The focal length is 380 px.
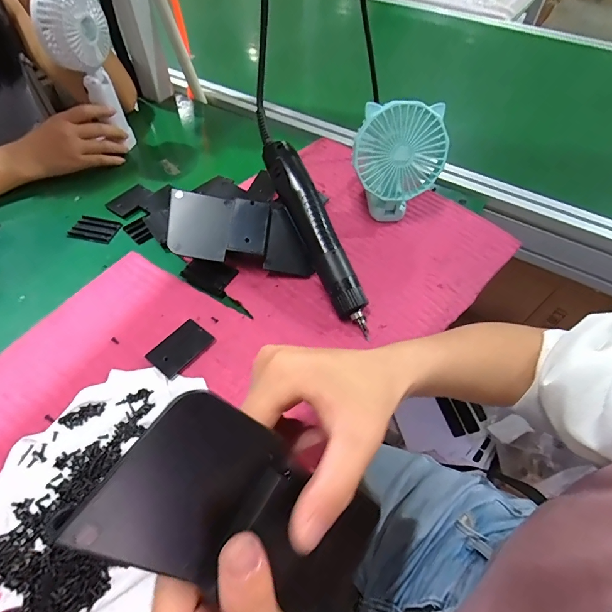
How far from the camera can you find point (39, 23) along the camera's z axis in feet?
1.351

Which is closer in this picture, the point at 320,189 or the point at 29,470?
the point at 29,470

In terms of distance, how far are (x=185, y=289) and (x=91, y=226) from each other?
0.170 meters

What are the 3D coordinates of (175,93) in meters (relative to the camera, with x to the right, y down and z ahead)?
(-0.236, -0.385, 0.687)

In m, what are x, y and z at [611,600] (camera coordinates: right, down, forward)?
(0.156, 0.151, 0.194)

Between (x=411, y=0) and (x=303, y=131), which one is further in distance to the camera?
(x=411, y=0)

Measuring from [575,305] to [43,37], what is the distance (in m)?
1.036

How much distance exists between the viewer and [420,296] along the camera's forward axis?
1.321ft

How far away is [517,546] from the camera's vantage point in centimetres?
28.2

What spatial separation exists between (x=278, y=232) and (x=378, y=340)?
0.555ft

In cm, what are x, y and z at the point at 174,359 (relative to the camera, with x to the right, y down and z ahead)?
(-12.2, 5.0, 35.2)

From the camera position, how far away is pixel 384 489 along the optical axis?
501mm

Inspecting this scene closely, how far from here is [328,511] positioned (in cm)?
17.0

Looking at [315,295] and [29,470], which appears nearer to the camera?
[29,470]

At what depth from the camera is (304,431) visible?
8.81 inches

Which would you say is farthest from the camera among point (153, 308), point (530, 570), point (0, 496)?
point (153, 308)

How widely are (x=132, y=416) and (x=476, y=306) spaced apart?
884mm

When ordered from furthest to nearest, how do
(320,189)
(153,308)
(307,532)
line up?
(320,189)
(153,308)
(307,532)

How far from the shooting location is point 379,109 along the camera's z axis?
0.388 metres

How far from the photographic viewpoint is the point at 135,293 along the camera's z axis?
1.315 feet

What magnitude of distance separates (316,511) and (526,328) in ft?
0.946

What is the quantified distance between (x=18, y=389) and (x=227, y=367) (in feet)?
0.606

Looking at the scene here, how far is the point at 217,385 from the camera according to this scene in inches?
13.42
